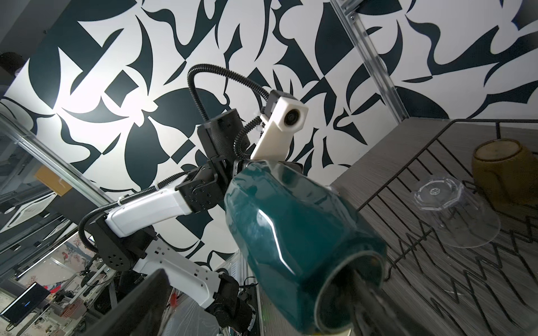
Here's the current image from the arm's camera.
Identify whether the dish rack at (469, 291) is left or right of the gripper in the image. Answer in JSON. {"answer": "right"}
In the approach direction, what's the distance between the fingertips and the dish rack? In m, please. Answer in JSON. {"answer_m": 0.109}
